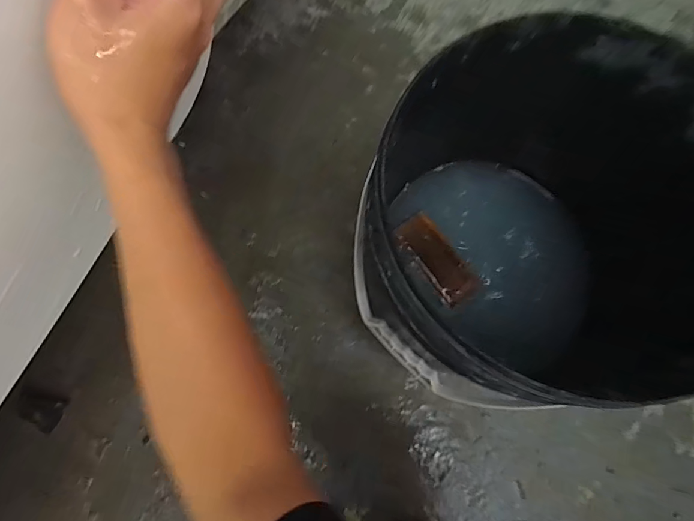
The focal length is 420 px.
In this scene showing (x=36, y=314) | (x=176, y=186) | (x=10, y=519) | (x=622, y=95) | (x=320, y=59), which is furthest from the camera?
(x=320, y=59)

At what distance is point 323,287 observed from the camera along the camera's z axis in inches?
25.70

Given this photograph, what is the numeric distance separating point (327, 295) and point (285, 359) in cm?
11.7

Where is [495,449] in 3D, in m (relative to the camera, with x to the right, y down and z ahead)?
(0.210, 0.269, 0.595)

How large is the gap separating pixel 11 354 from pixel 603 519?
746 mm

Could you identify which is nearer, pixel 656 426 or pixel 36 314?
pixel 36 314

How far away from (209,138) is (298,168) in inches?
6.19

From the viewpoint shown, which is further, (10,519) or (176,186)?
(10,519)

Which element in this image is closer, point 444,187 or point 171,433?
point 171,433

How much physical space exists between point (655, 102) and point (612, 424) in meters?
0.48

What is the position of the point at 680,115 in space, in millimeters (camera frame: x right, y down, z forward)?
(290, -126, 367)

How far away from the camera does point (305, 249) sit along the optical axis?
0.66m

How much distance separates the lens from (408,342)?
1.593ft

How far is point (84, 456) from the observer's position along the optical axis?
1.925 ft

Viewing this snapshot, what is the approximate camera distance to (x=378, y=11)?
0.77 m

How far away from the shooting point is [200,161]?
680mm

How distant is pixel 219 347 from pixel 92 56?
176mm

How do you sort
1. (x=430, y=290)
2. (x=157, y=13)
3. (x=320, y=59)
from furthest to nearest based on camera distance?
(x=320, y=59)
(x=430, y=290)
(x=157, y=13)

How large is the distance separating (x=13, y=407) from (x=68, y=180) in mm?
516

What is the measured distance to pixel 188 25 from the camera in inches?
8.56

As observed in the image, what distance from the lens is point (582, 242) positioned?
1.592 feet

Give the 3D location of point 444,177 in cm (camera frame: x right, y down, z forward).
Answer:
(12.2, -10.5, 52.7)

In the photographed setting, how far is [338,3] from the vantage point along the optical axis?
776 mm
